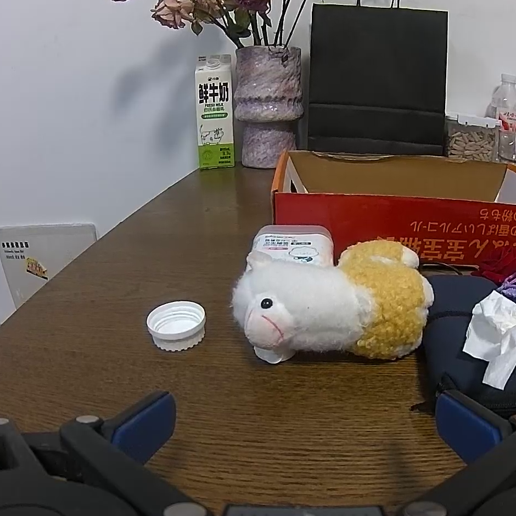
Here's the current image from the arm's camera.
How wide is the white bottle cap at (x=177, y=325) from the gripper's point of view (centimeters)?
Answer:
~4.1 cm
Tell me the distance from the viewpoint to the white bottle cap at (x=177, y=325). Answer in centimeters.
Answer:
~27.0 cm
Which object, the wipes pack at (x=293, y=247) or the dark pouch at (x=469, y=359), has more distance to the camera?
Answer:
the wipes pack
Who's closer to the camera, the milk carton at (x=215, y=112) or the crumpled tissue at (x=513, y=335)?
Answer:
the crumpled tissue
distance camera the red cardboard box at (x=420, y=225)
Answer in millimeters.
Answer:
~354 mm
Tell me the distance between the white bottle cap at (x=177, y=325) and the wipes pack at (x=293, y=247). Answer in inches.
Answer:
~4.2 in
